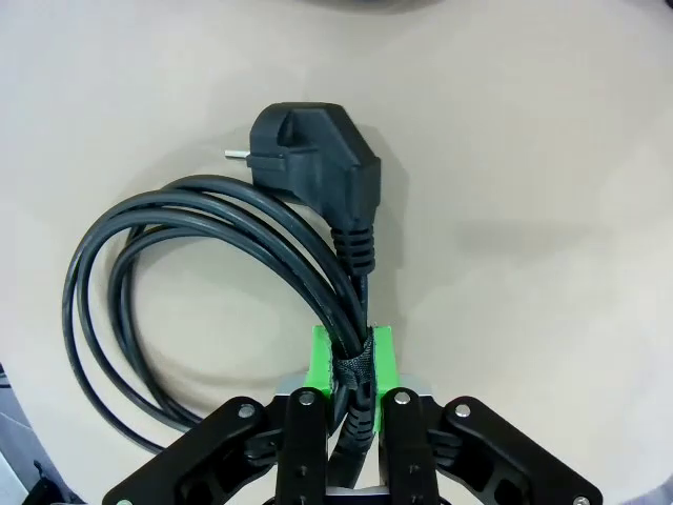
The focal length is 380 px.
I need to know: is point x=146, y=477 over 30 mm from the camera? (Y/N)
Y
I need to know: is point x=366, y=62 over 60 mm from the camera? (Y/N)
Y
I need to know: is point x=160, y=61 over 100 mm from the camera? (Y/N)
Y
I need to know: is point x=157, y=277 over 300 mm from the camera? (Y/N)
N
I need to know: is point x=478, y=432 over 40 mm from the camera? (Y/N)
Y
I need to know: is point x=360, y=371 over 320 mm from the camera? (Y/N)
N
